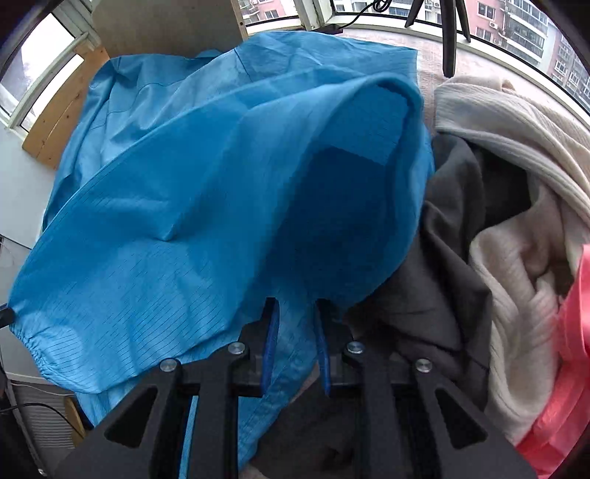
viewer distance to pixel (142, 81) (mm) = 258
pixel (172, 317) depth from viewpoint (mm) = 142
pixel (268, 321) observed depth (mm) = 96
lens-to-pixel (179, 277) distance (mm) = 157
